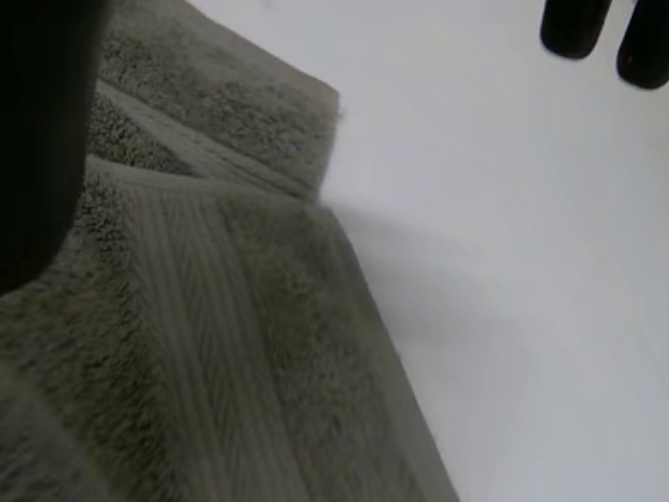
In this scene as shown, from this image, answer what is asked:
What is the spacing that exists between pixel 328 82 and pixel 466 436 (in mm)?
176

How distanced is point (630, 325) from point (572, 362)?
0.073 meters

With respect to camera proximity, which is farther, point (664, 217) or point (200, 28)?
point (664, 217)

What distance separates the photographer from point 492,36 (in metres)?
0.469

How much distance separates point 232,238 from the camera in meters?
0.243

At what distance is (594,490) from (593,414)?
0.125ft

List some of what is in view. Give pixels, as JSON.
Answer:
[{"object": "towel", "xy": [149, 371]}]

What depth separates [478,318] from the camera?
30.6 cm

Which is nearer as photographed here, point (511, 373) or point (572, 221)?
point (511, 373)

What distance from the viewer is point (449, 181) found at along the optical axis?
1.136 feet

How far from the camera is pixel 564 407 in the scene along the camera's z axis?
310 mm

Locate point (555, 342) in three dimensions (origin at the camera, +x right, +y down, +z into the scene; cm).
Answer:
(11.0, 4.5, 33.1)

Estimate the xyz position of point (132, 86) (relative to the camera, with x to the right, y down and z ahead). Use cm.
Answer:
(-7.7, -6.3, 25.9)

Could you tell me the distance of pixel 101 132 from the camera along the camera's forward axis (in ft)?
0.770

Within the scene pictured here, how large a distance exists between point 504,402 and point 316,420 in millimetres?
101

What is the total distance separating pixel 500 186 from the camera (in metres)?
0.372

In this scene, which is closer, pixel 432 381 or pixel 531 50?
pixel 432 381

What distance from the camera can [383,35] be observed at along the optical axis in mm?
381
